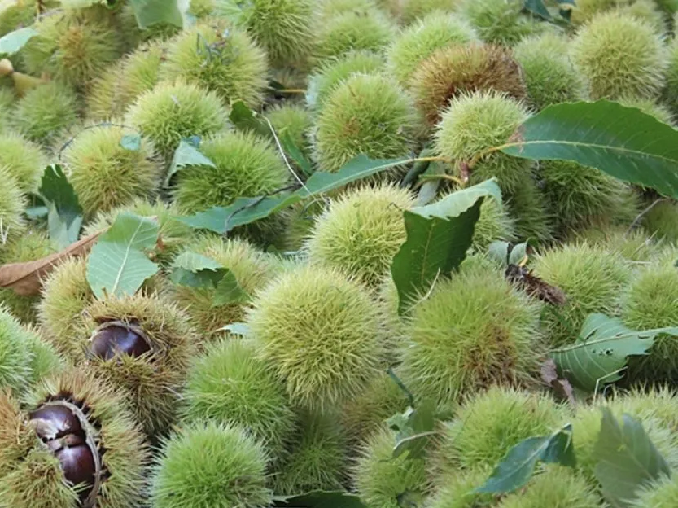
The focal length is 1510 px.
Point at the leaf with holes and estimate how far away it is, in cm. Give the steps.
Location: (438, 239)
Endpoints: (398, 309), (489, 179)
Size in the image = √((489 - 398)² + (309 - 179)²) = 159 px
Physical size ≈ 6.5 cm
Depth = focal length · physical size / size in the image = 1510 · 6.5 / 159 = 61.7 cm
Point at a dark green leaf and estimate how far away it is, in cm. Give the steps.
Location: (286, 199)
Endpoints: (190, 225), (408, 159)
Size in the image = √((408 - 190)² + (225 - 159)²) = 228 px
Physical size ≈ 11.0 cm
Depth = focal length · physical size / size in the image = 1510 · 11.0 / 228 = 72.9 cm
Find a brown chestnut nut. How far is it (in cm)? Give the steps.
Location: (118, 341)
Endpoints: (91, 340), (147, 341)
Size in the image = √((147 - 91)² + (341 - 340)²) = 56 px
Physical size ≈ 2.5 cm
Depth = focal length · physical size / size in the image = 1510 · 2.5 / 56 = 67.4 cm
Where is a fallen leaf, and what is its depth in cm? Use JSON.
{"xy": [39, 267], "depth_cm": 73.6}
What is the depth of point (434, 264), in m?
0.619
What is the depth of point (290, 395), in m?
0.633
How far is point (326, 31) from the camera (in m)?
0.850
